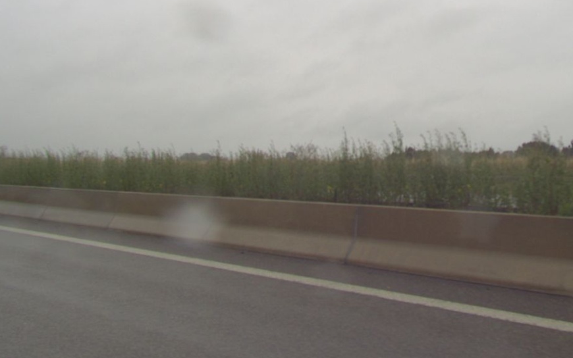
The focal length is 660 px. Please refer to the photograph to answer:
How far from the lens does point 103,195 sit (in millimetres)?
15369

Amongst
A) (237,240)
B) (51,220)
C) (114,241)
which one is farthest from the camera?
(51,220)

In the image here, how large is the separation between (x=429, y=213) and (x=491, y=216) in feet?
3.36

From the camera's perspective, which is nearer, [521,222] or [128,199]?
[521,222]

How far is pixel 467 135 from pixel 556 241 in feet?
7.69

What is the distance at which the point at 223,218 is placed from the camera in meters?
11.6

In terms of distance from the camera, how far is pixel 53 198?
17.0 meters

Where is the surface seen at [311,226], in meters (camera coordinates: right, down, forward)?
(0.40, 0.68, 9.90)

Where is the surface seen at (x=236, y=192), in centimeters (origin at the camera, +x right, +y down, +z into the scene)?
(-89, 24, 1250)

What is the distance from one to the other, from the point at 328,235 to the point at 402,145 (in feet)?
5.53

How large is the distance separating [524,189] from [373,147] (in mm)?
2623

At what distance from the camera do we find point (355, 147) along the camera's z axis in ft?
33.9

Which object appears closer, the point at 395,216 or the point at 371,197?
the point at 395,216

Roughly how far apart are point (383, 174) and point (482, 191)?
161 cm

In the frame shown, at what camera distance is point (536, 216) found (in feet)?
24.0

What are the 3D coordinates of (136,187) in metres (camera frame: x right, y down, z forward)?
(-3.33, 0.17, 15.69)

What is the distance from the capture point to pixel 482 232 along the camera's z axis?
757 cm

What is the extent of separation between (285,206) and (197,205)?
8.00 ft

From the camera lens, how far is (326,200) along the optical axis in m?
10.6

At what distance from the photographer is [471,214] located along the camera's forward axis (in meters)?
8.53

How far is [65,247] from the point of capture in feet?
41.1

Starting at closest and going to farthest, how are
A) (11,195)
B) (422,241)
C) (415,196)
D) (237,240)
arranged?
(422,241)
(415,196)
(237,240)
(11,195)

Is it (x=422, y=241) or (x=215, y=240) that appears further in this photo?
(x=215, y=240)
